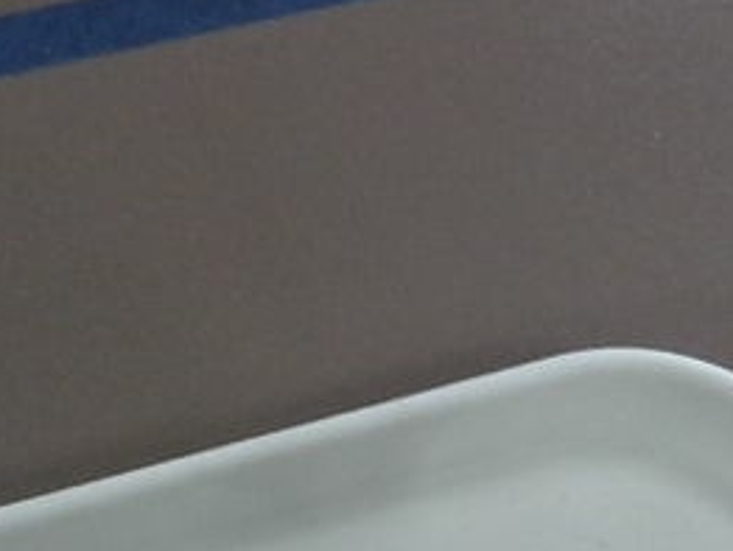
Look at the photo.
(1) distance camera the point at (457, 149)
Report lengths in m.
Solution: It's 0.192 metres away.
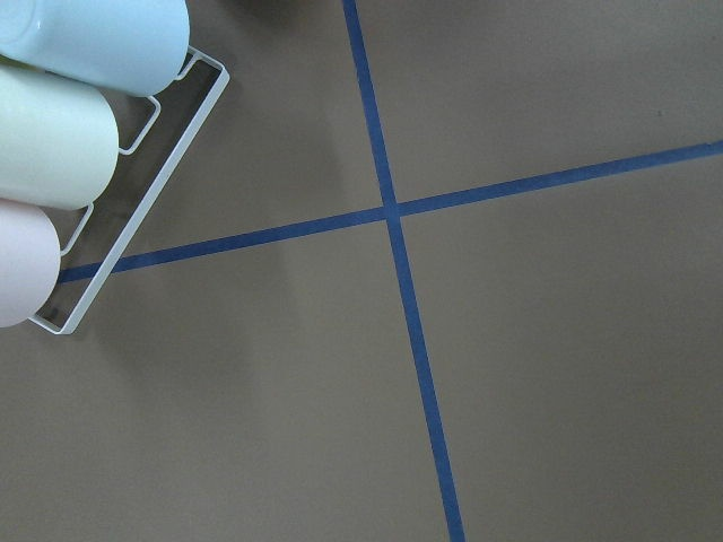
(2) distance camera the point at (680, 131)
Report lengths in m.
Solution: It's 0.382 metres away.
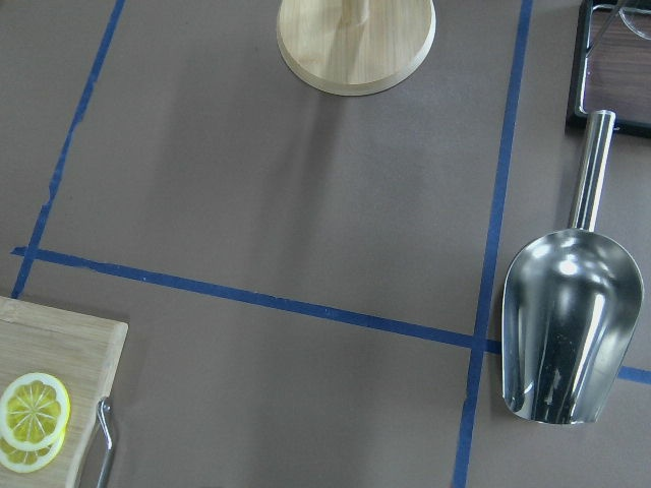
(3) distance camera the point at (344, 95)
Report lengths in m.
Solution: It's 0.436 metres away.
